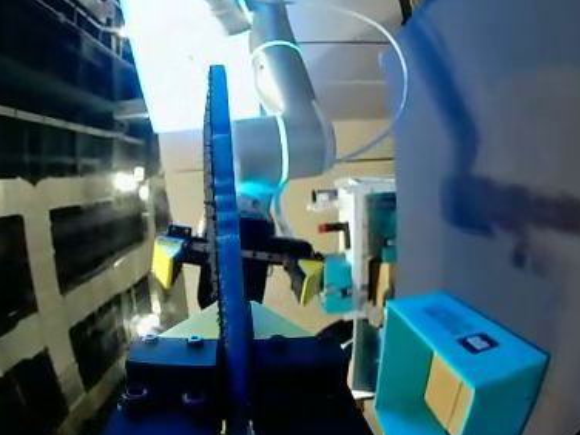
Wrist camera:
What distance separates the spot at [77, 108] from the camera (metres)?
3.68 meters
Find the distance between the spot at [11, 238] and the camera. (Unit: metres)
2.73 meters
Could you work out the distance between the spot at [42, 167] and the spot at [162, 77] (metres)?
2.95 meters
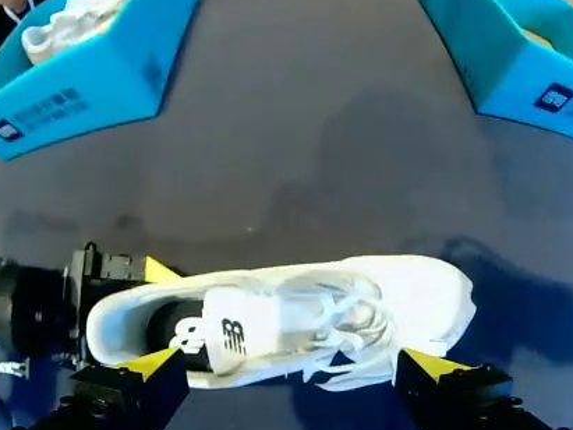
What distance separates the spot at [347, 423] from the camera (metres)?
0.21 meters
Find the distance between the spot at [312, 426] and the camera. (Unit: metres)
0.21 meters
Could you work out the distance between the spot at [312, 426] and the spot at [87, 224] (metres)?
0.33 meters
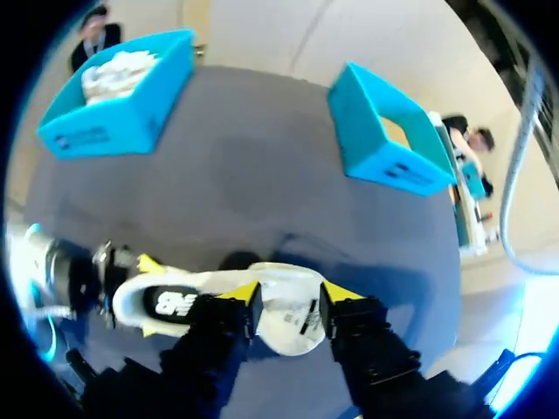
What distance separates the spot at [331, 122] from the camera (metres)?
0.44 meters
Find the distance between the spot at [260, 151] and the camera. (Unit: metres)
0.34 meters
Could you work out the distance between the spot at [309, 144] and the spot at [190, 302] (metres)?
0.37 meters
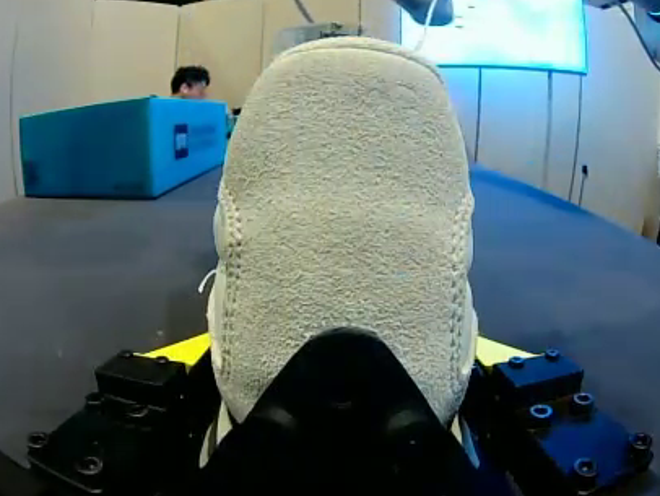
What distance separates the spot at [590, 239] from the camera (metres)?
0.31 meters
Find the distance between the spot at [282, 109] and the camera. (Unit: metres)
0.08 meters
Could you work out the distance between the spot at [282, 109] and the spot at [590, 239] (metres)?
0.38 meters
